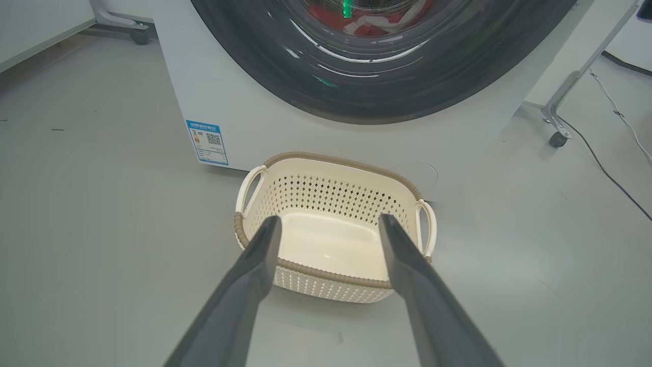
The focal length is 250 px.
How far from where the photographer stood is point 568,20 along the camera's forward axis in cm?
30.3

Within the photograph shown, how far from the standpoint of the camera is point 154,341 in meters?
0.353

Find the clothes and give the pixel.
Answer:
(323, 11)

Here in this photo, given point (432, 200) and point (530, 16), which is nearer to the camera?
point (530, 16)

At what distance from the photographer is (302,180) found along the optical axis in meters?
0.492

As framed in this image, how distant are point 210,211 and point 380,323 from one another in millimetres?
390

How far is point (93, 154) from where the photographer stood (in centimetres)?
55.9

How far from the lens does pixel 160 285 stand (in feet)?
1.325

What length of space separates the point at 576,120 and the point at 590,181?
52.6 centimetres

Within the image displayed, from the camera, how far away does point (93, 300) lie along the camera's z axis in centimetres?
37.2

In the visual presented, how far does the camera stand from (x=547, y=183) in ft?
2.548

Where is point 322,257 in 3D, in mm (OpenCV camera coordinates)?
(-10, 119, 482)

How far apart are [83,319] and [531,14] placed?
72.6 centimetres

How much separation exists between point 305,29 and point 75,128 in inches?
26.43

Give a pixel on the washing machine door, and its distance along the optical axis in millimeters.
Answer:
(376, 97), 368 millimeters

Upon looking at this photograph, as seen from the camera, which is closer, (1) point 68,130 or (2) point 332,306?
(2) point 332,306

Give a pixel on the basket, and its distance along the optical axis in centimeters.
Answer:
[326, 158], 46.2 centimeters

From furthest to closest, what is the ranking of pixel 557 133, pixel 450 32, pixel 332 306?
1. pixel 557 133
2. pixel 332 306
3. pixel 450 32

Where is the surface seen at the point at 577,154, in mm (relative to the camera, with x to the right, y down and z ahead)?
(977, -165, 937)

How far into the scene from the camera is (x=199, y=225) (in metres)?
0.488
